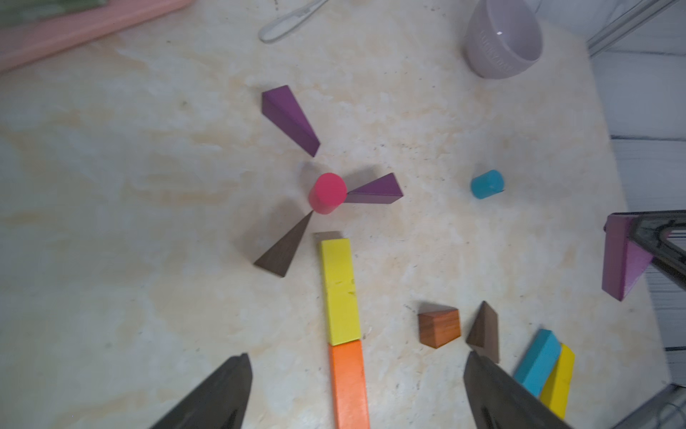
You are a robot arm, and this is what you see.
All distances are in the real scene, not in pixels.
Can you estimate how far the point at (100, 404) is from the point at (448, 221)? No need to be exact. 34 centimetres
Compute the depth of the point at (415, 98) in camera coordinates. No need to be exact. 32 centimetres
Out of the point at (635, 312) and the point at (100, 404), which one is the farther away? The point at (635, 312)
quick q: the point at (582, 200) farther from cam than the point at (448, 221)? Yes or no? Yes
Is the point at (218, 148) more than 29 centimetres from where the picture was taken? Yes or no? No
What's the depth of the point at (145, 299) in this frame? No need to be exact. 18 centimetres
